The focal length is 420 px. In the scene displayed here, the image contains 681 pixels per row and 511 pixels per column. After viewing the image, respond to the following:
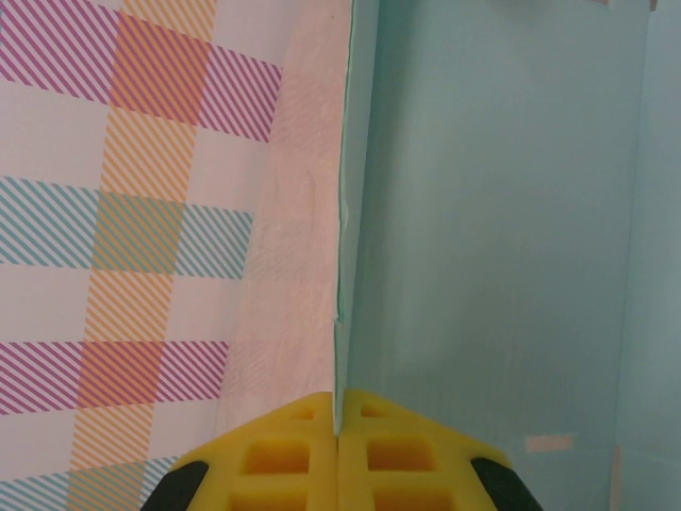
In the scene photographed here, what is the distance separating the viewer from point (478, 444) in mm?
67

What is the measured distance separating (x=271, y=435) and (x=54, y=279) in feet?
1.54

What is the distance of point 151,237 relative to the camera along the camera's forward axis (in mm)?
474

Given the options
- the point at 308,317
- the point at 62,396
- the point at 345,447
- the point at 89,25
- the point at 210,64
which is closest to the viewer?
the point at 345,447

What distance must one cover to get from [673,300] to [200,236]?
45.7 centimetres

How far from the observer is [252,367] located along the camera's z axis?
46.4 cm

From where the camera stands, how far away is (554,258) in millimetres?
131

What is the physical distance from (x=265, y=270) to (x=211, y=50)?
0.24m

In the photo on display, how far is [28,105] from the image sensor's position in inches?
15.31

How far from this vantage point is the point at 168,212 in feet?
1.56

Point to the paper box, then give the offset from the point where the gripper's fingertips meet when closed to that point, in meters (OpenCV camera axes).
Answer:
(500, 234), offset (0.049, -0.042, 0.032)

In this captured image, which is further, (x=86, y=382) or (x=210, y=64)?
(x=86, y=382)

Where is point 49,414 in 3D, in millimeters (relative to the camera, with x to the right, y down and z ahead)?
(-330, 183, 479)

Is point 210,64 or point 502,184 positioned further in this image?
point 210,64

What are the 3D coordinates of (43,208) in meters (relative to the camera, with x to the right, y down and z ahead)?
(-0.294, -0.049, 0.417)

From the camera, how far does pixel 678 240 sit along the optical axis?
5.14 inches

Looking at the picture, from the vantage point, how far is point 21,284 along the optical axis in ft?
1.41

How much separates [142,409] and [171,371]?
0.06 metres
